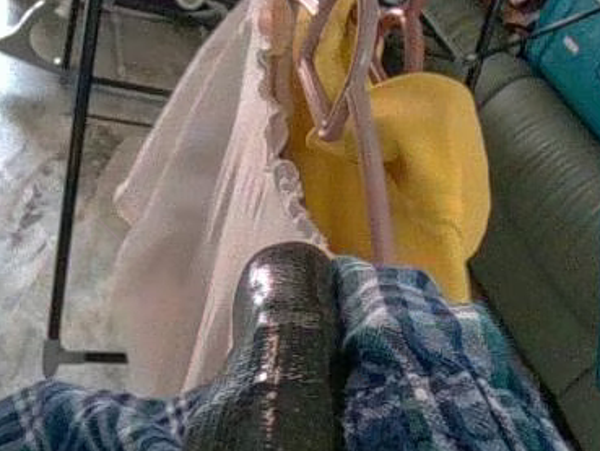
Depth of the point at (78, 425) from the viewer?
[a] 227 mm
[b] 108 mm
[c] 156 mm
[b]
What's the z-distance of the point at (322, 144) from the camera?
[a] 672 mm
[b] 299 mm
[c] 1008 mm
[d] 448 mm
[b]
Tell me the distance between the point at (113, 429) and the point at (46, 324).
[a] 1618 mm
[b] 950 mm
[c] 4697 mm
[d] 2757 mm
[b]
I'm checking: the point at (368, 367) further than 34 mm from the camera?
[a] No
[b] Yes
[b]
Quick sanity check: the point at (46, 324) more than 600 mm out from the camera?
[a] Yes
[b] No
[a]
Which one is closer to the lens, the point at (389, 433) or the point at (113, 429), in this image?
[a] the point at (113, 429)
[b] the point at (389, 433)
[b]
